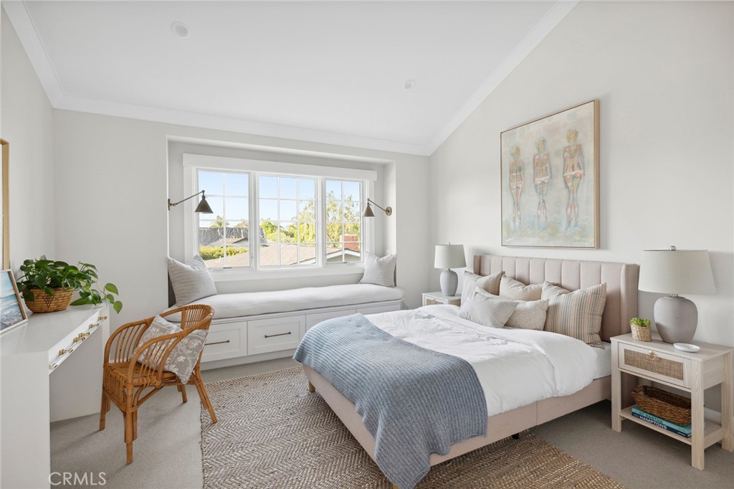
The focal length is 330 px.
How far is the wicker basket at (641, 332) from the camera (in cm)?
219.4
